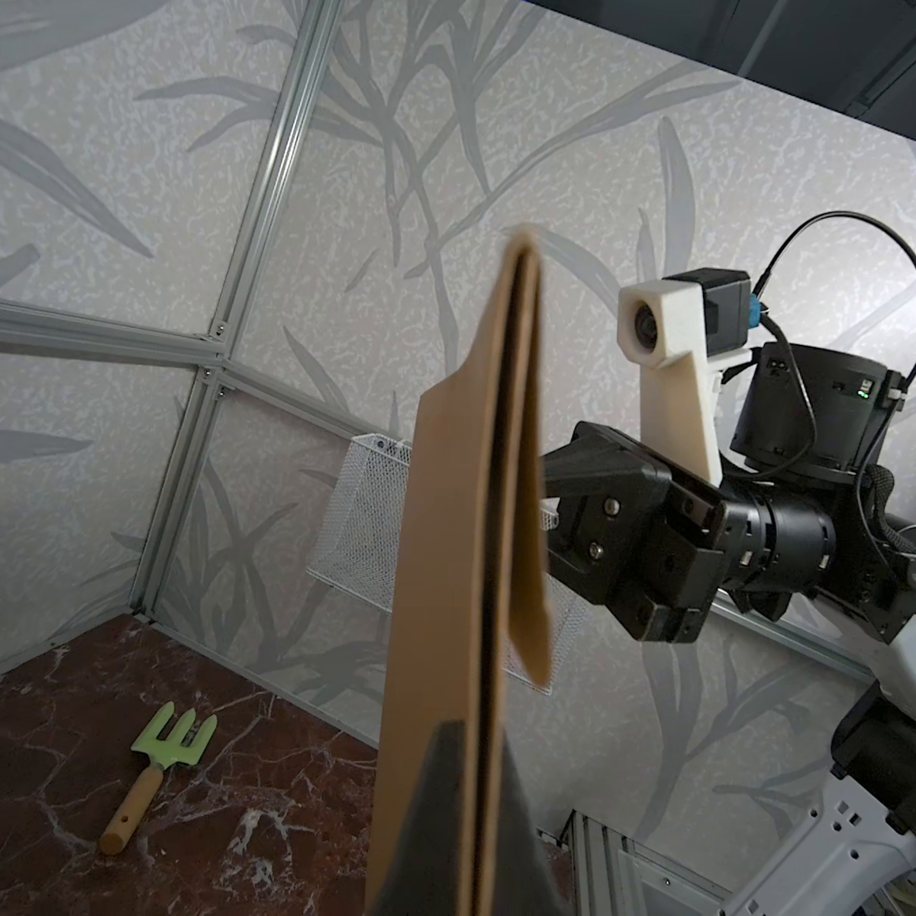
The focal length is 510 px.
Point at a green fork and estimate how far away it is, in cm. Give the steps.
Pixel: (169, 749)
Endpoints: (99, 839), (195, 714)
Apparent size = sqrt((195 - 99)**2 + (839 - 714)**2) = 158 px
Physical size ~ 16.6 cm
Depth = focal length * physical size / apparent size = 510 * 16.6 / 158 = 53.6 cm
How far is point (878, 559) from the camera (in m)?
0.27
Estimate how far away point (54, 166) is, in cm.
47.5
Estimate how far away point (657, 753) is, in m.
0.73
